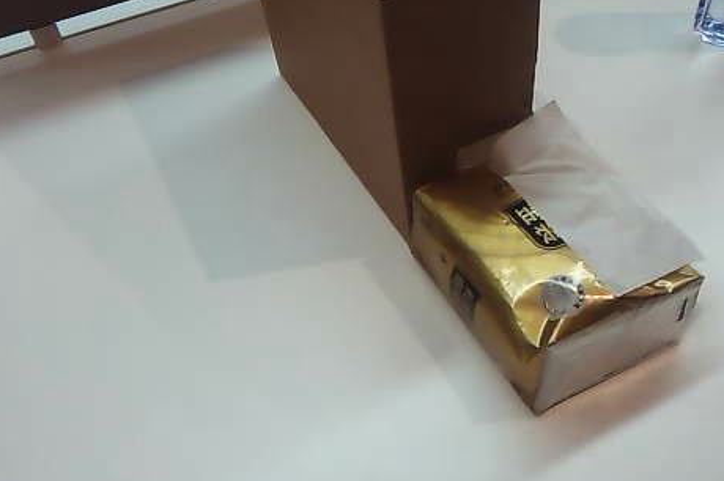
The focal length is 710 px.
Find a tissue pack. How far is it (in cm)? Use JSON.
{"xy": [534, 302], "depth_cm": 35.0}
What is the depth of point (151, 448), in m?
0.375
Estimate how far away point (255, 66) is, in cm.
61.5
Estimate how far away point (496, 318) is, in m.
0.365
